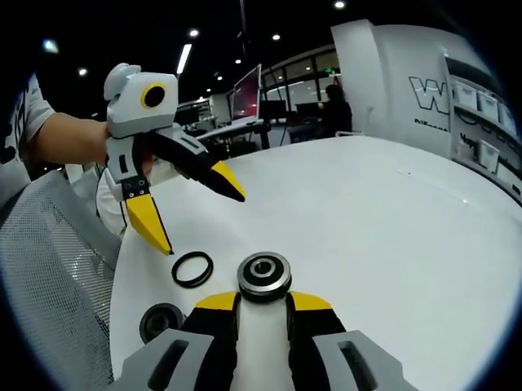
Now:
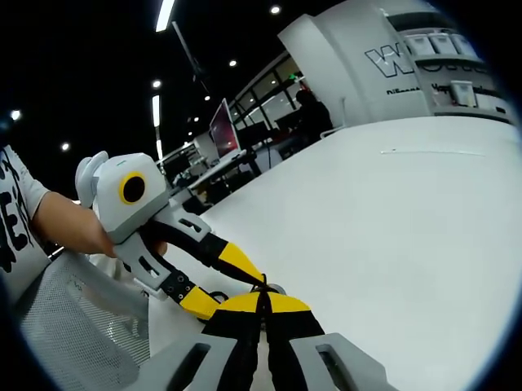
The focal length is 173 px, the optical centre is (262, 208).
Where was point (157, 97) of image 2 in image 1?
[189, 45]
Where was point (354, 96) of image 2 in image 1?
[382, 110]
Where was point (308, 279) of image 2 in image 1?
[309, 267]
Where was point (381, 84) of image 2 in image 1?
[412, 111]
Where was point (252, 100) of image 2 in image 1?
[281, 78]
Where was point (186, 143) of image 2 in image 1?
[201, 98]
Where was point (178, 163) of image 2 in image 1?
[187, 115]
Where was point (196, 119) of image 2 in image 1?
[219, 78]
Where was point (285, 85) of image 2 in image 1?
[318, 76]
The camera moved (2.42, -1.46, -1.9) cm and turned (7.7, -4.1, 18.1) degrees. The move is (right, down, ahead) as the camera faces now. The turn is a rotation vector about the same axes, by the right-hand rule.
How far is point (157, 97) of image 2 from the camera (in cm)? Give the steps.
Same point in image 1: (189, 45)
Lens distortion: too large to triangulate
Depth by eye ≈ 186.6 cm
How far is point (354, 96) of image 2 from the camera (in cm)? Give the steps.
Same point in image 1: (382, 110)
Lens distortion: too large to triangulate
Depth by eye ≈ 161.1 cm
